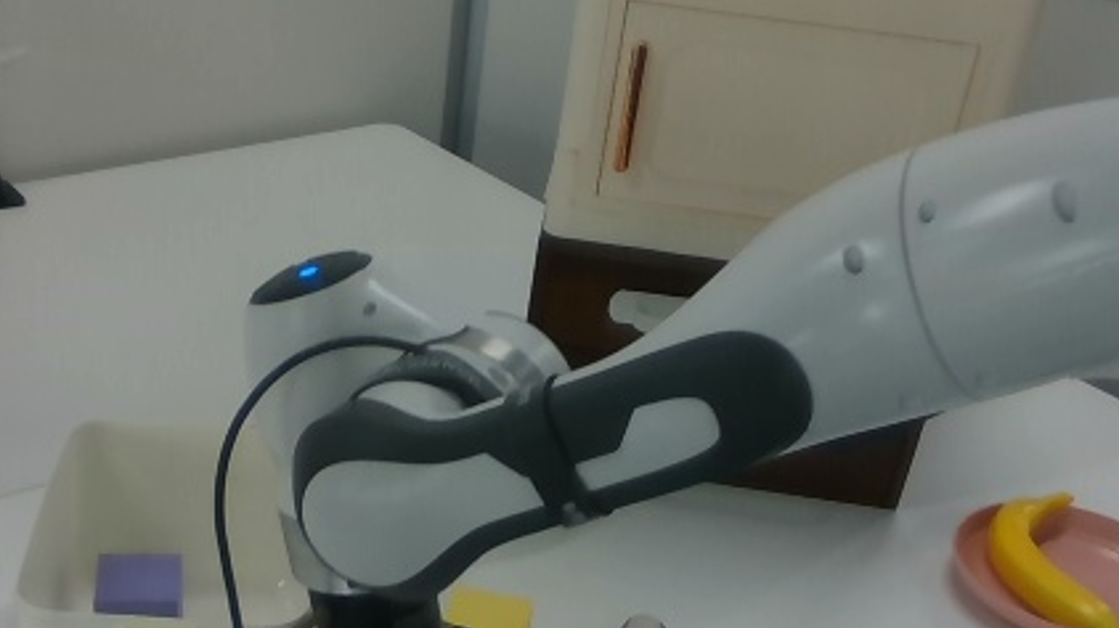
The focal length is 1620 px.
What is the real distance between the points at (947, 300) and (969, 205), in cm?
3.7
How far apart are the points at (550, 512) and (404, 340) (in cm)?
15.5
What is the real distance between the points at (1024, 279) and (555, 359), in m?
0.26
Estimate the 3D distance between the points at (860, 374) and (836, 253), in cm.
5.0
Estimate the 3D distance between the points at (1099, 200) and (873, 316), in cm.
9.2
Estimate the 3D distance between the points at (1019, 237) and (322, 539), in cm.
32.9
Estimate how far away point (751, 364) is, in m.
0.65
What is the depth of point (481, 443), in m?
0.70
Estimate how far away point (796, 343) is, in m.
0.65
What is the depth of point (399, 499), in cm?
72.7
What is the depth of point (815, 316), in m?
0.65
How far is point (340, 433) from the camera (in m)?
0.74
